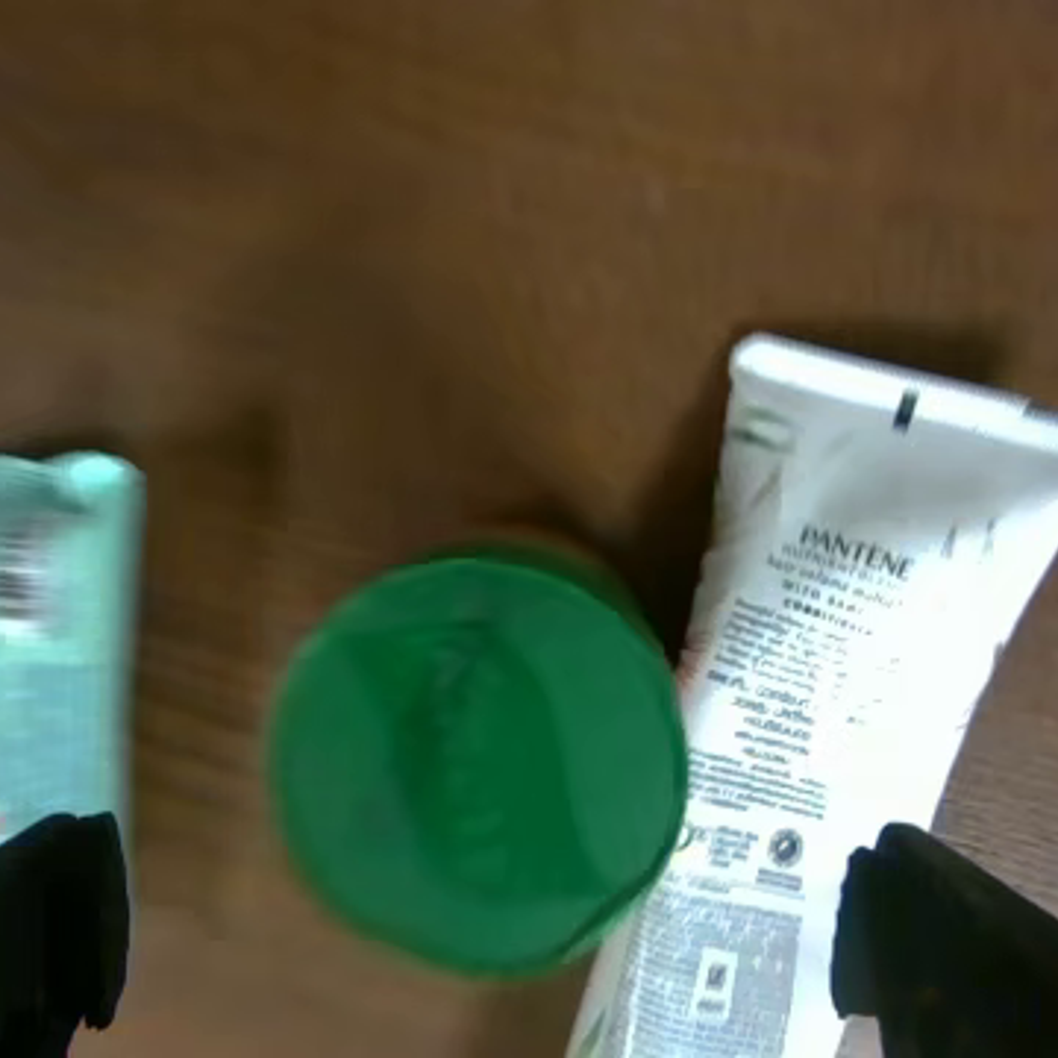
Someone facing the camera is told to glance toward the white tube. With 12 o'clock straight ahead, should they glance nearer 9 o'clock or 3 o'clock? 9 o'clock
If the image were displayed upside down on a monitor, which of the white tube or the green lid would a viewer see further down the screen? the white tube
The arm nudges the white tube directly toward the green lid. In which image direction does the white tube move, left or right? left
